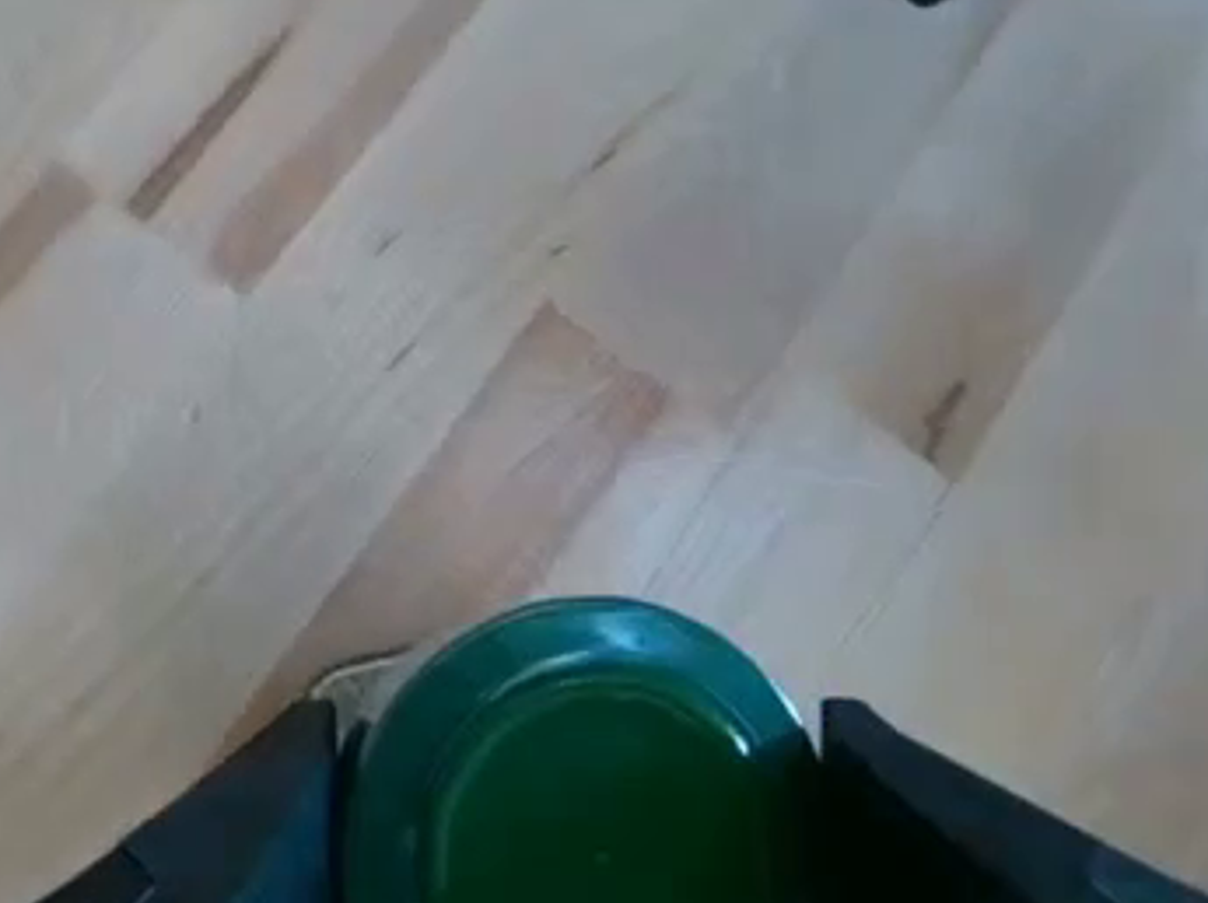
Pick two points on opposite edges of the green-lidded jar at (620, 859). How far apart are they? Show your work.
Physical size: about 3.8 cm
Endpoints: (344, 859), (807, 859)
Size in pixels = 807 - 344 = 463 px
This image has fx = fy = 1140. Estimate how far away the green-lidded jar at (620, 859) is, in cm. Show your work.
Depth = focal length * physical size / size in pixels = 1140 * 3.8 / 463 = 9.4 cm
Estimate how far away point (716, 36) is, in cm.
22.8
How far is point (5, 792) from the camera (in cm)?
19.2
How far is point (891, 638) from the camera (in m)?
0.220
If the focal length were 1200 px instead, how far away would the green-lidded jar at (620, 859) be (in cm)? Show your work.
Depth = focal length * physical size / size in pixels = 1200 * 3.8 / 463 = 9.8 cm
